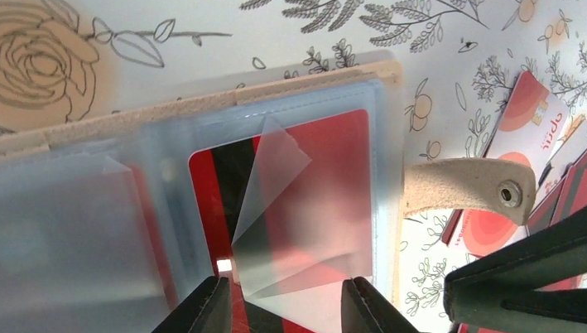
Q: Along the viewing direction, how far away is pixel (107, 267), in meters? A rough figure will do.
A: Approximately 0.09 meters.
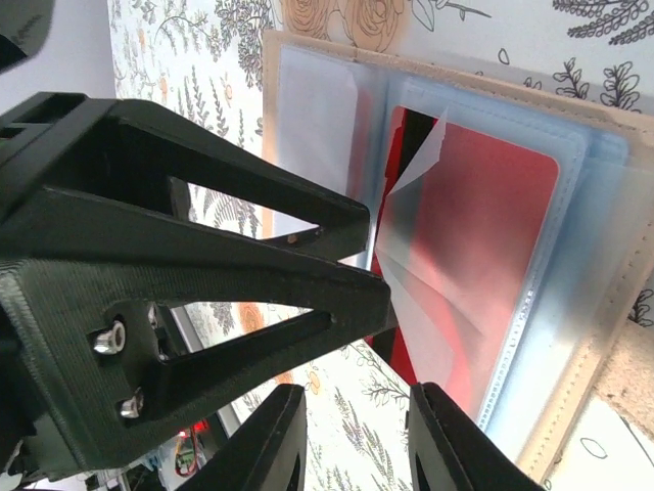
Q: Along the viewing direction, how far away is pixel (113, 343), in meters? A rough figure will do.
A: Approximately 0.09 meters.
